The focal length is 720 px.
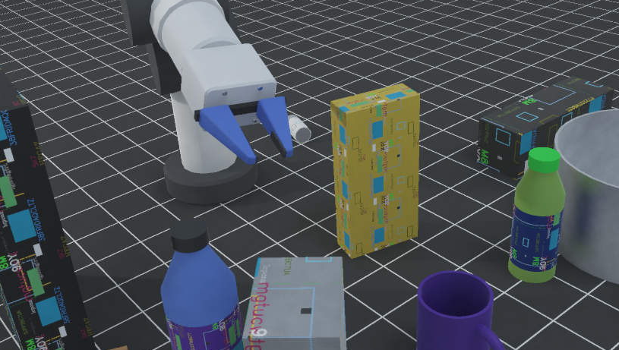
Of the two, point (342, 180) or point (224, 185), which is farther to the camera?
point (224, 185)

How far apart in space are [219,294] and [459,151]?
552mm

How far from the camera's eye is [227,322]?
58.9cm

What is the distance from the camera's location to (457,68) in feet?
4.251

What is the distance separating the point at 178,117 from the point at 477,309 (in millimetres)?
457

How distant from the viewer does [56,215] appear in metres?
0.576

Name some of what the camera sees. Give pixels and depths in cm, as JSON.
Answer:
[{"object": "box", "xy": [376, 168], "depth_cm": 78.2}, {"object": "bottle", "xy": [200, 295], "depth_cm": 56.9}, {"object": "battery", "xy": [298, 129], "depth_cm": 106.9}]

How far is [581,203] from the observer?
0.751 m

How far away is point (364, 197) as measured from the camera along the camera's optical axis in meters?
0.792

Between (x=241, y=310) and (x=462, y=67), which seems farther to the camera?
(x=462, y=67)

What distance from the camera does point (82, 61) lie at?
57.12 inches

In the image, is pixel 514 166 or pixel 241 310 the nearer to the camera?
pixel 241 310

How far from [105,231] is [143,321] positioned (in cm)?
19.1

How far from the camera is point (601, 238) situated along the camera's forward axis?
74.7cm

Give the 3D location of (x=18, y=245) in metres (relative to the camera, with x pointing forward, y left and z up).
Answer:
(0.569, 0.229, -0.056)

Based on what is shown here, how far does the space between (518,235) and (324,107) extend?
1.660ft

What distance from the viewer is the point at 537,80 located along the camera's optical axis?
1.228 metres

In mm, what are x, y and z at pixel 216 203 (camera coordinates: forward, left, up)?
(947, 122, -38)
